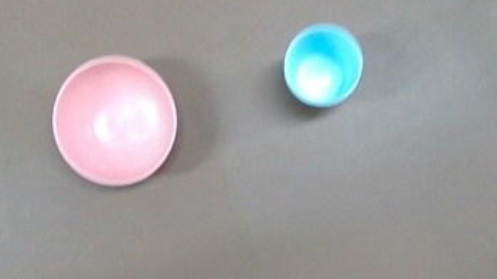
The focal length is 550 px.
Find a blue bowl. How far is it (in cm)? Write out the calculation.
Location: (323, 60)
Edges: (283, 65), (361, 65)
Size in the image = 361 − 283 = 78 px
Physical size ≈ 8.1 cm
Depth = focal length × physical size ÷ size in the image = 550 × 8.1 ÷ 78 = 57.1 cm
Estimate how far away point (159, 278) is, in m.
0.653
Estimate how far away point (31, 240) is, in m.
0.658
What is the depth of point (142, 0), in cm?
62.5
